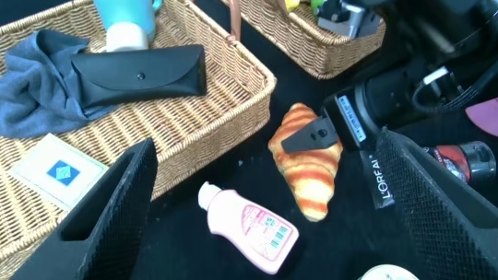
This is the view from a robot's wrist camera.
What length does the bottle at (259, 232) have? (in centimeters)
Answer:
Roughly 11.0 centimeters.
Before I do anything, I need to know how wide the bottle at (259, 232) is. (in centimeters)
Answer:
About 4.5 centimeters.
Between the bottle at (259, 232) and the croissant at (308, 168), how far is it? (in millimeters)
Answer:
Close to 88 millimeters.
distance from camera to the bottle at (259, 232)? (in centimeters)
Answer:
Around 29.5 centimeters.
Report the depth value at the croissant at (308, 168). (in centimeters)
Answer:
32.3 centimeters, roughly.
